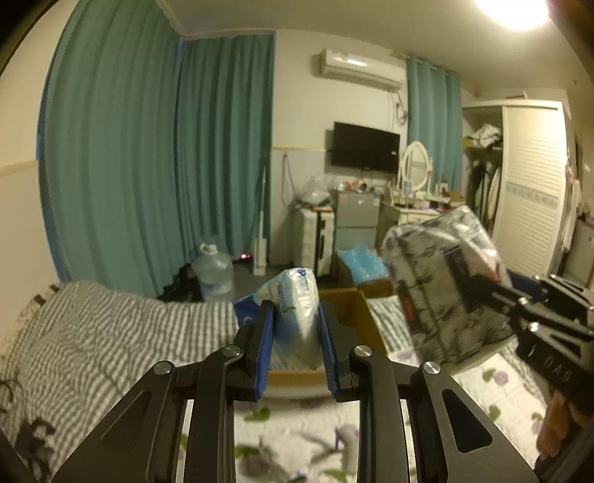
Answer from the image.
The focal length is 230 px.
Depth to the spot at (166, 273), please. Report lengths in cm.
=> About 172.4 cm
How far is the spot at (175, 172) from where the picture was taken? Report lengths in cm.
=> About 183.8 cm
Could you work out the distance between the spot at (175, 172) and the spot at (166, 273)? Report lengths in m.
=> About 0.923 m
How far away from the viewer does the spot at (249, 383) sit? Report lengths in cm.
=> About 6.3 cm
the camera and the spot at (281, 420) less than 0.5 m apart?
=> Yep
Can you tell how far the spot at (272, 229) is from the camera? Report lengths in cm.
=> About 222.7 cm
